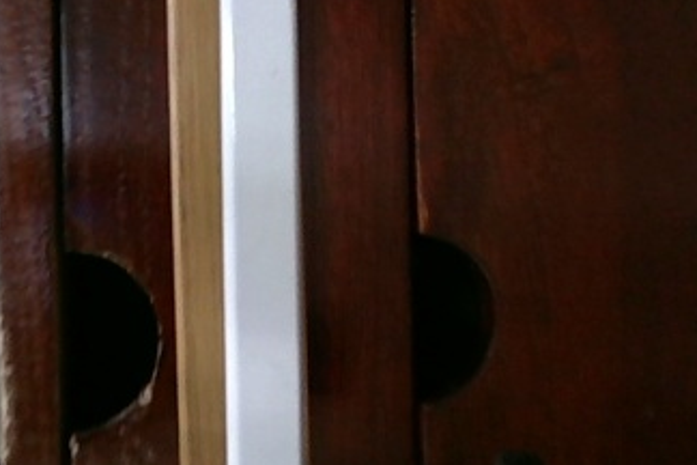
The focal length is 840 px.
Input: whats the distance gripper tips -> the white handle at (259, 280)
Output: About 0.030m straight-line.
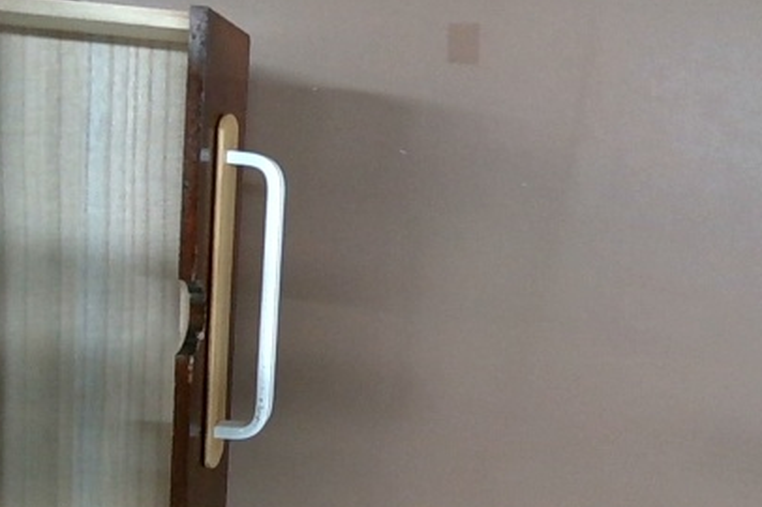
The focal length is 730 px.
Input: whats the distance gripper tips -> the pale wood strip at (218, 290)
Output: About 0.293m straight-line.
